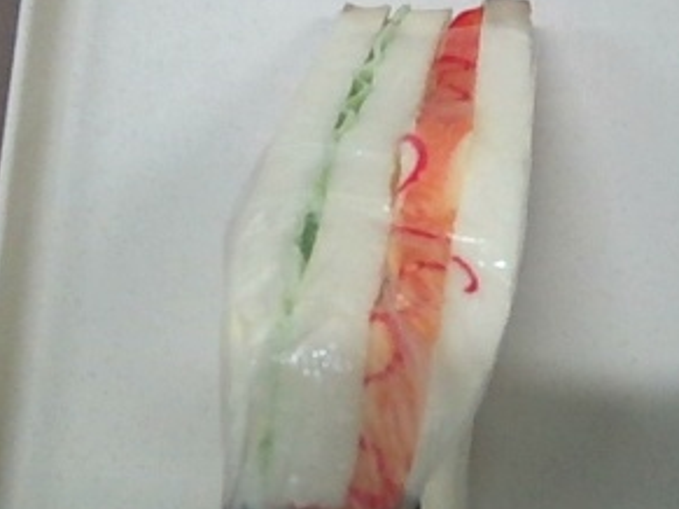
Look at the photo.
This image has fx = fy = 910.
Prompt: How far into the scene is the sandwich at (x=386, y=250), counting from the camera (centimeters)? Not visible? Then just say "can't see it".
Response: roughly 14.6 centimeters

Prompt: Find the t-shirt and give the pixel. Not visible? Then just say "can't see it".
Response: can't see it

